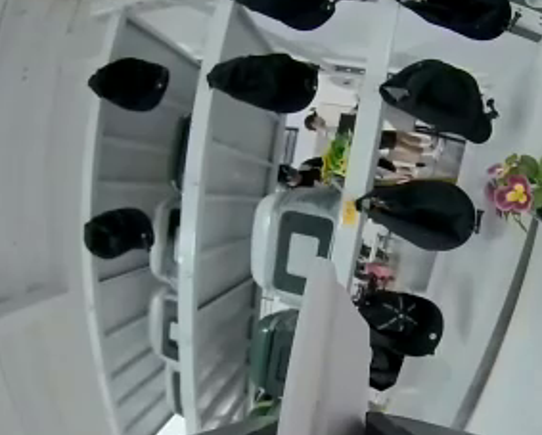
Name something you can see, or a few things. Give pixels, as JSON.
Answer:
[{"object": "calculator", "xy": [316, 403]}]

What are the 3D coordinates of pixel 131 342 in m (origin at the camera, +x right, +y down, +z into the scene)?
(-0.637, 0.519, 1.176)

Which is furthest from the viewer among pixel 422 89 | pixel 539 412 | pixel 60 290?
pixel 60 290

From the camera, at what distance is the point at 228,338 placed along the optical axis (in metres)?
1.158

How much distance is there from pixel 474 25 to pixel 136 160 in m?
1.154

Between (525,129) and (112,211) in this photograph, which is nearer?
(525,129)

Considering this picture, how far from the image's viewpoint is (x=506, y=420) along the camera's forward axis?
0.987 feet

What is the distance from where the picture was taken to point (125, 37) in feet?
3.100

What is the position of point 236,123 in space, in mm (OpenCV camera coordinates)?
(-114, -303, 954)

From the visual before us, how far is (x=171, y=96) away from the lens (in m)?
1.265

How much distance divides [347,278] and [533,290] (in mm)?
401

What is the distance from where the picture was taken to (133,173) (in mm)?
1122

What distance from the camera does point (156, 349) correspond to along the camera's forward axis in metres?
1.031

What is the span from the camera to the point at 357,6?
103.8cm

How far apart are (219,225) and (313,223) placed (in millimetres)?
358

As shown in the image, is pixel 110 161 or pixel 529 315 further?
pixel 110 161

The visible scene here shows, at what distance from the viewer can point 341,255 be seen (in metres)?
0.664

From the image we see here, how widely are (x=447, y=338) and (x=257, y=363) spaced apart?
0.633 metres
